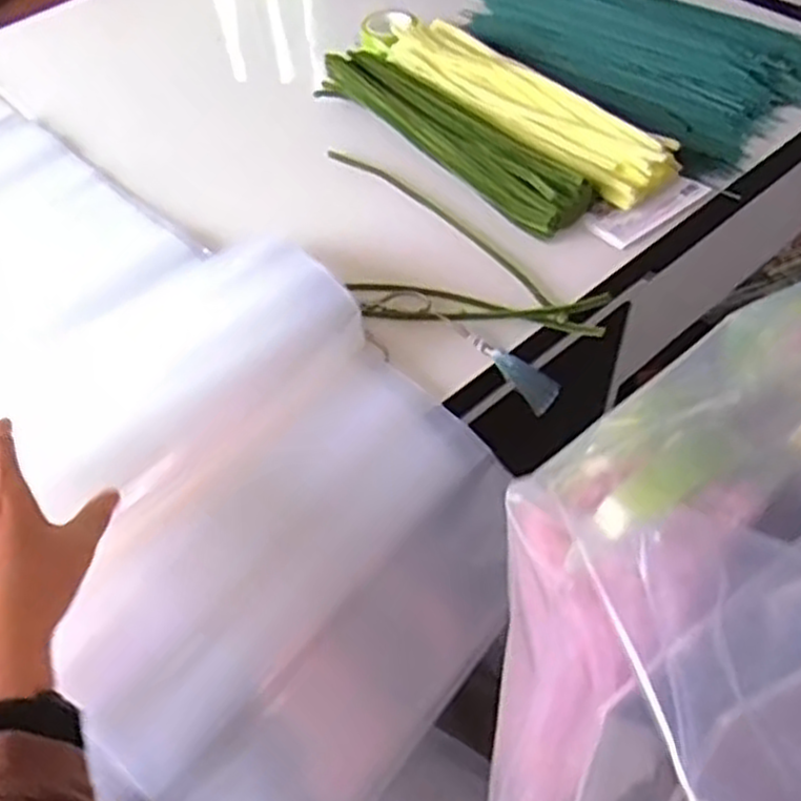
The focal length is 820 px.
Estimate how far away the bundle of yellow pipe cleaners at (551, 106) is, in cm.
76.4
